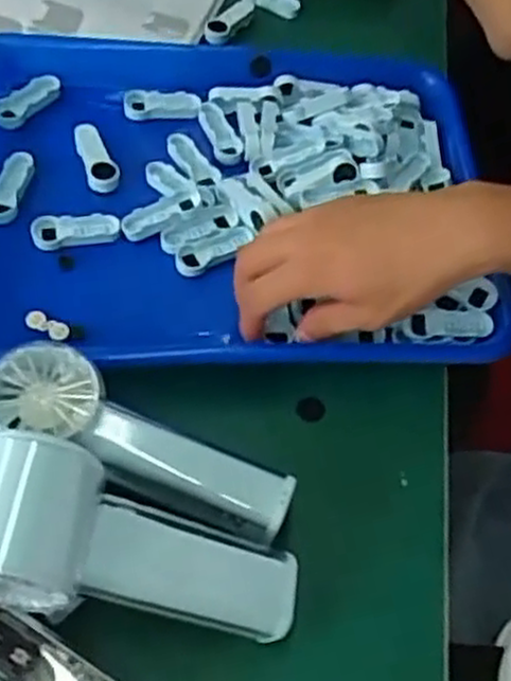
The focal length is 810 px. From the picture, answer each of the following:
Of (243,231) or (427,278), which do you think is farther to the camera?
(243,231)

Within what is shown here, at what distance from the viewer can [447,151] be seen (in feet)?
1.773

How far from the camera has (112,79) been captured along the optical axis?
55.7 centimetres

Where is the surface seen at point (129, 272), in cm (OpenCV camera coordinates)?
(-7.5, -4.0, 48.4)

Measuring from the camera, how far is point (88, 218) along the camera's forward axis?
0.490 metres

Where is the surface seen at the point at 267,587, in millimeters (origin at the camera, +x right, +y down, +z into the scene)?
(6, 113, 372)

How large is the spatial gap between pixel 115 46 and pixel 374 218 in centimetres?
24.8

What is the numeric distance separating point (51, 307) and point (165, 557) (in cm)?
17.8

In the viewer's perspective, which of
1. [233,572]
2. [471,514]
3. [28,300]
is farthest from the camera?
[471,514]

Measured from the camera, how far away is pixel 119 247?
0.492 m

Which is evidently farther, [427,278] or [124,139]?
[124,139]

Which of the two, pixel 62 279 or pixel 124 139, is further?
pixel 124 139

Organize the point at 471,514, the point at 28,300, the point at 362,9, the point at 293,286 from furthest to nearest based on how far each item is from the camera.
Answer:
1. the point at 362,9
2. the point at 471,514
3. the point at 28,300
4. the point at 293,286

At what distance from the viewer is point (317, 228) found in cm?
42.3

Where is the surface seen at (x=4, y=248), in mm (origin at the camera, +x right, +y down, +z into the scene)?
(-147, -54, 479)

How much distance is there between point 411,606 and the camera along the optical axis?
1.324ft

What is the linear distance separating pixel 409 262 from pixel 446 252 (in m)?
0.018

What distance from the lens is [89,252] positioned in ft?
1.595

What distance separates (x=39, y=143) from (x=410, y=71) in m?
0.260

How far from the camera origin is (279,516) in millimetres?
380

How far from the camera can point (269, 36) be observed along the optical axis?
63.9 cm

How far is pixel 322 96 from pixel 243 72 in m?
0.057

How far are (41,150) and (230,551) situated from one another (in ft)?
0.971
